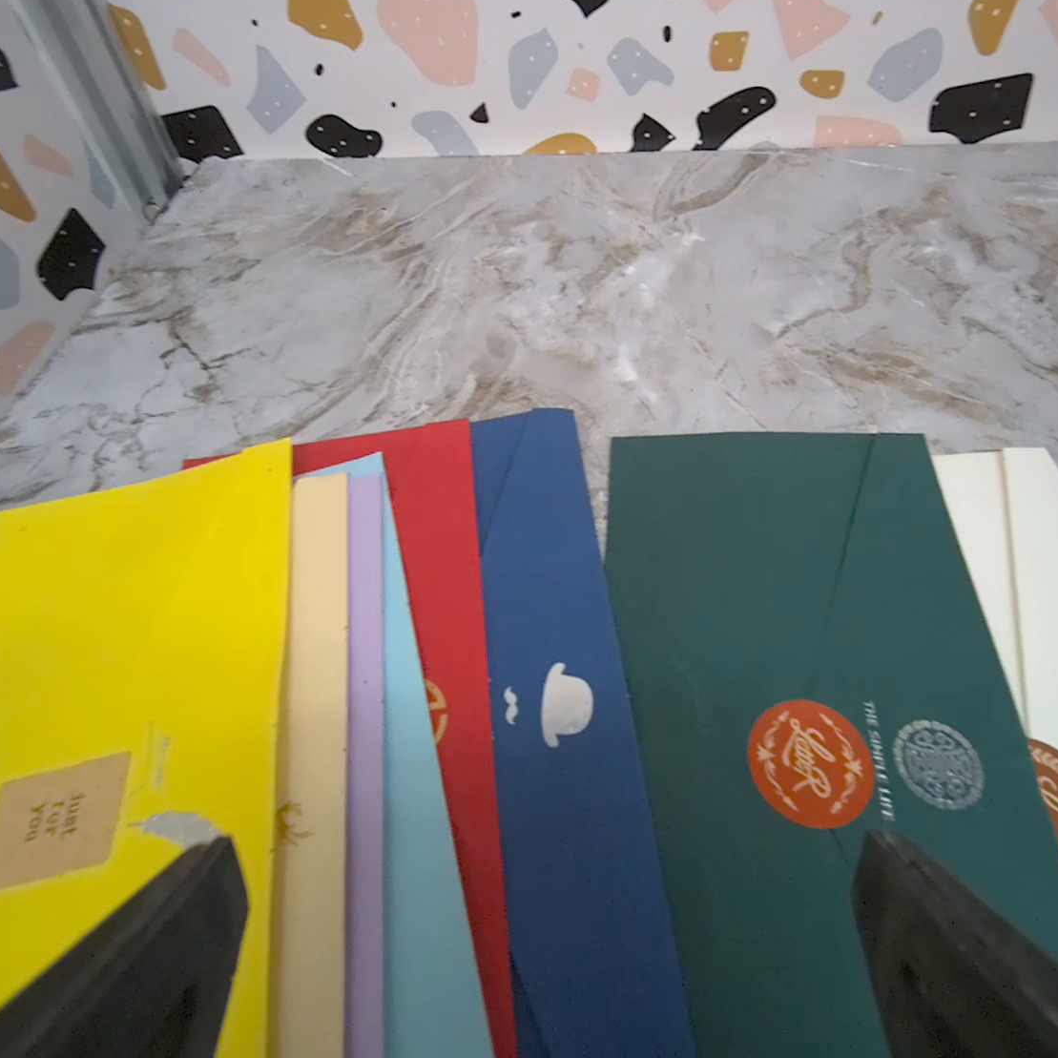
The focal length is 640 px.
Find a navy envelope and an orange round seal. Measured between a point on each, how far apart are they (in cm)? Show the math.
Navy envelope: pixel (594, 964), depth ≈ 14.1 cm
Orange round seal: pixel (811, 757), depth ≈ 16.6 cm
Difference in the image plane ≈ 6.7 cm
Depth difference = 16.6 − 14.1 = 2.5 cm
Total distance = √(difference in the image plane² + depth difference²) = √(6.7² + 2.5²) = 7.2 cm
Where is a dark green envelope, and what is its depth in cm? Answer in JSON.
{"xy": [785, 567], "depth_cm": 20.2}
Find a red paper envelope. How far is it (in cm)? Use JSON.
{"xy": [429, 451], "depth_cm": 23.8}
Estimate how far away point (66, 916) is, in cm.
14.6
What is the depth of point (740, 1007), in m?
0.136
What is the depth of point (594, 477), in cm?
23.2
